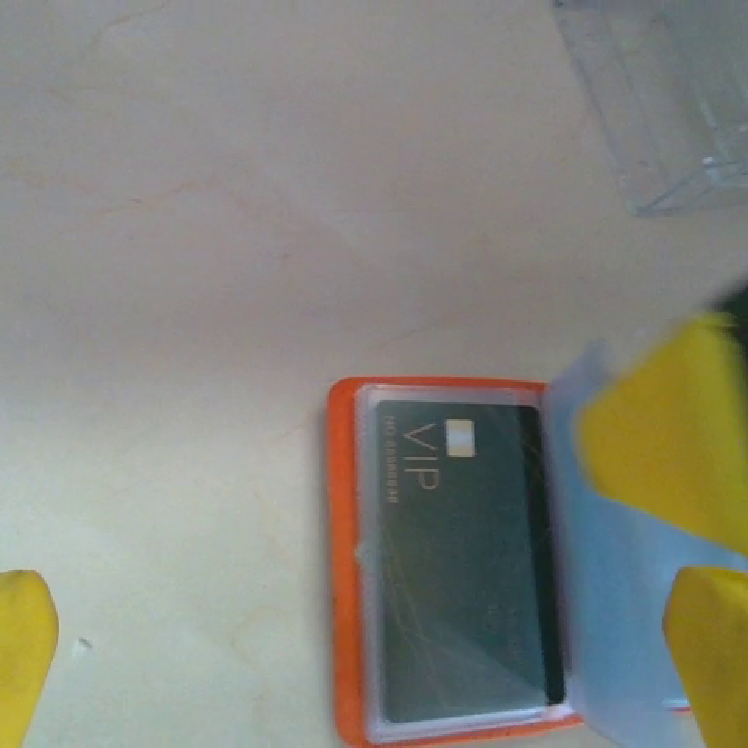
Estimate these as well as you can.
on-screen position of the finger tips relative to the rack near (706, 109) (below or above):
below
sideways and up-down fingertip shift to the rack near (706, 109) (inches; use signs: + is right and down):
+5.8, -2.4
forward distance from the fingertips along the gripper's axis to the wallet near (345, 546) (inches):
2.8
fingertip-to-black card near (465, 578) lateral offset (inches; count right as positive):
+1.2
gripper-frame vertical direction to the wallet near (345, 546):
down
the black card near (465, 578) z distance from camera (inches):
6.9
